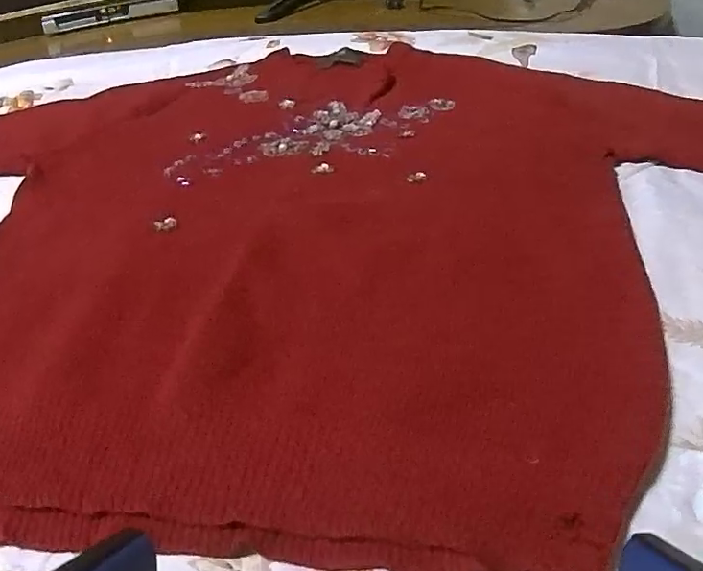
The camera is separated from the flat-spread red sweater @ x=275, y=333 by 0.347 m.
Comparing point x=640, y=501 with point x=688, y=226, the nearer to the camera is point x=640, y=501.
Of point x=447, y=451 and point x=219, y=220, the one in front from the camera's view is point x=447, y=451.
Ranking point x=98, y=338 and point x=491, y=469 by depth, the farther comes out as point x=98, y=338.
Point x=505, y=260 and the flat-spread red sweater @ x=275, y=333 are 0.132 m apart.
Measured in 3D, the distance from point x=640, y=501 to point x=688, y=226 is 0.233 m.
